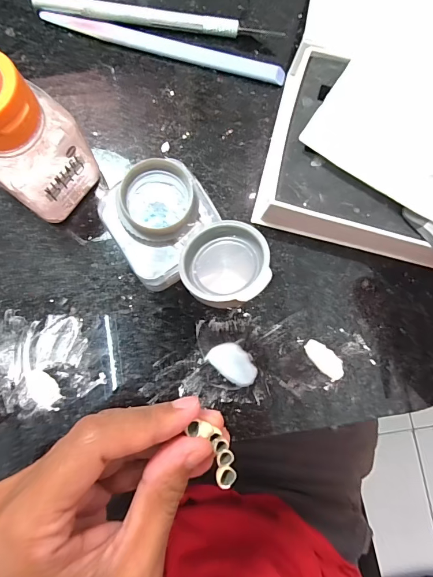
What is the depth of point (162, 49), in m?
0.192
